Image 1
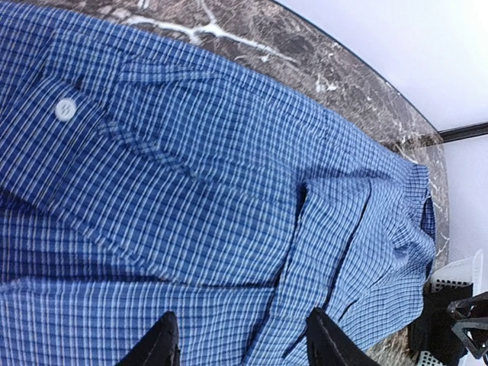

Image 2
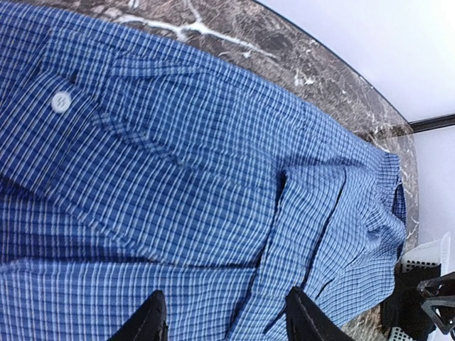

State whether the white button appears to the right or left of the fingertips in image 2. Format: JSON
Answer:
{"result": "left"}
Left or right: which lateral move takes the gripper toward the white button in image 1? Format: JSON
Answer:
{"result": "left"}
